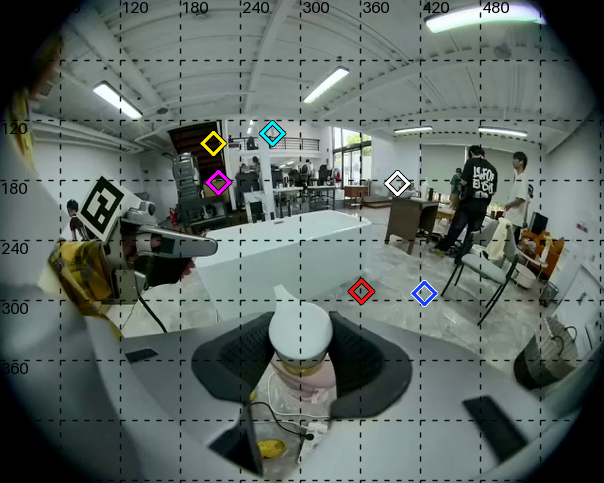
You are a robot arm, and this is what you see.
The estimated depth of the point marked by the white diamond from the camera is 5.07m.
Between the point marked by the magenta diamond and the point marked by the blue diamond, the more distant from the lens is the point marked by the magenta diamond.
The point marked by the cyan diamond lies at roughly 6.93m from the camera.
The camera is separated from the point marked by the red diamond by 1.23m.
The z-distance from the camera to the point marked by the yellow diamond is 3.11m.
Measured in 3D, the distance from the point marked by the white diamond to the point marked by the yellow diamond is 6.71m.
